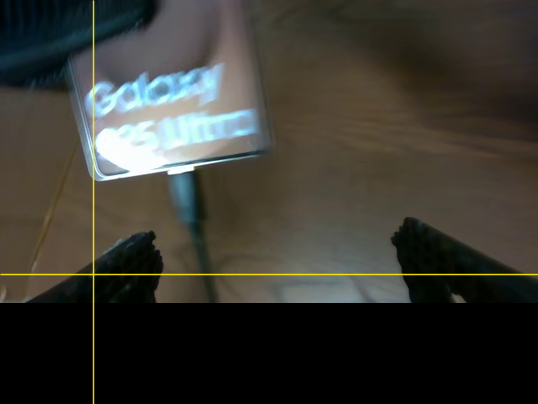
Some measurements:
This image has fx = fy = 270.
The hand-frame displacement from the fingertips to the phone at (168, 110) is 0.039 meters to the left, 0.041 meters up and 0.033 meters forward.
